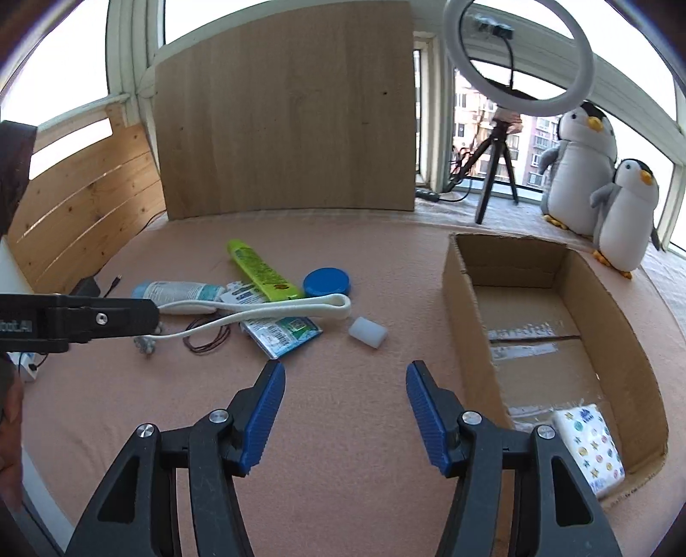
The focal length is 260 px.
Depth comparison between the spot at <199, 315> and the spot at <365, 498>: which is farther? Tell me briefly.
My answer is the spot at <199, 315>.

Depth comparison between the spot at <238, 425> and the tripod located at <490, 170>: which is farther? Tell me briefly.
My answer is the tripod located at <490, 170>.

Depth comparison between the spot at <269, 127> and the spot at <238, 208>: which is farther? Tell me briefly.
My answer is the spot at <238, 208>.

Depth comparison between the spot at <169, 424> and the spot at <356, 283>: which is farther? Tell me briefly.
My answer is the spot at <356, 283>.

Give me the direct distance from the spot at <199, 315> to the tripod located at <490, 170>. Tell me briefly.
They're about 479mm apart.

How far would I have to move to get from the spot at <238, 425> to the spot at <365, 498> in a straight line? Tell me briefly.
Around 119mm, point to point.

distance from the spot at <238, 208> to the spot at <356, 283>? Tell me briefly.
Approximately 331mm.

